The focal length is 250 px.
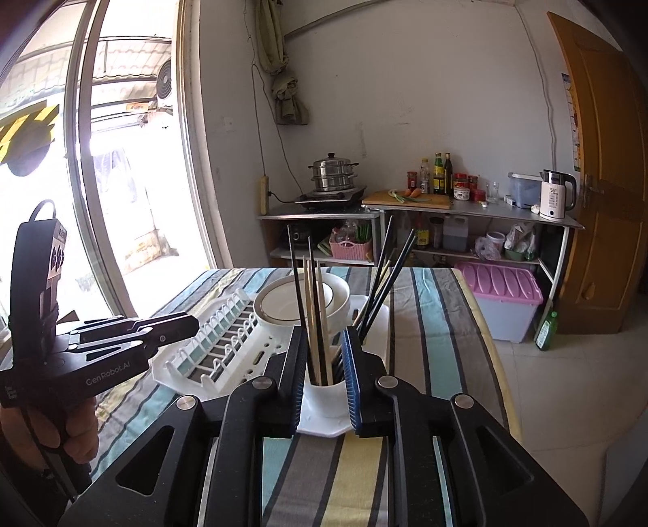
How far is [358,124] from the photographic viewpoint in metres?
1.422

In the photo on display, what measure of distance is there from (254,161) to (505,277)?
162.4 centimetres

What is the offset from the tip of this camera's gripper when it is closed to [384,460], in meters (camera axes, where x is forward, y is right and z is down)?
(0.078, 0.067, 0.168)

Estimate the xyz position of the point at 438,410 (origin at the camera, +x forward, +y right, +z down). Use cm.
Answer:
(6.6, 3.8, 4.5)

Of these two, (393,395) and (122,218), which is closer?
(393,395)

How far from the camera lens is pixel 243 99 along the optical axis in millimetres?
1166

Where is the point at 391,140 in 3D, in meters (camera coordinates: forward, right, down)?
(1.384, 0.440, -0.836)

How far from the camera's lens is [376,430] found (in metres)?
0.064

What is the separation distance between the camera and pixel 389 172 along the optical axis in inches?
58.26

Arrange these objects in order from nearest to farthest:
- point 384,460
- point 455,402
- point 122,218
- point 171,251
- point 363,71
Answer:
point 455,402
point 384,460
point 363,71
point 122,218
point 171,251

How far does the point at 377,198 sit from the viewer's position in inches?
48.69

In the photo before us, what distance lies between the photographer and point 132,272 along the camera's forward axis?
2.956m

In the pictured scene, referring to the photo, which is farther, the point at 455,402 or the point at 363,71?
the point at 363,71

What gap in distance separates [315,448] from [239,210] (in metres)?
1.313

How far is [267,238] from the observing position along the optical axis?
1.570 metres

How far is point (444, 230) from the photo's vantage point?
1.349 meters

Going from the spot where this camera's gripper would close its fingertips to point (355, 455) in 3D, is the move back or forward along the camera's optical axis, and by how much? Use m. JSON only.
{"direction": "forward", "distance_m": 0.091}

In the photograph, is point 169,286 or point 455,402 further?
point 169,286

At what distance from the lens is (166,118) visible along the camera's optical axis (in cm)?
204.0

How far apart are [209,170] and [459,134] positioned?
1.448 meters

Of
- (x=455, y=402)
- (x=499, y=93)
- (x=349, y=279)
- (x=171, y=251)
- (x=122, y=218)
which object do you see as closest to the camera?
(x=455, y=402)

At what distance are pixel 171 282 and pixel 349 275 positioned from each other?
262.2 centimetres

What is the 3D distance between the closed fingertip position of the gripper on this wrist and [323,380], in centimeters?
15.7

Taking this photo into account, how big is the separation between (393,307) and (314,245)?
42.96 inches

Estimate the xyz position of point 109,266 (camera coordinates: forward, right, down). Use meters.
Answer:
(0.780, -0.914, -0.023)

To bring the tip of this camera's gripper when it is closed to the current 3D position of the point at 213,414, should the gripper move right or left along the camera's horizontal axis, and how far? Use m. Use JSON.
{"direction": "left", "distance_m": 0.036}

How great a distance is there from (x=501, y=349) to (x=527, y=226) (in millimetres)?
705
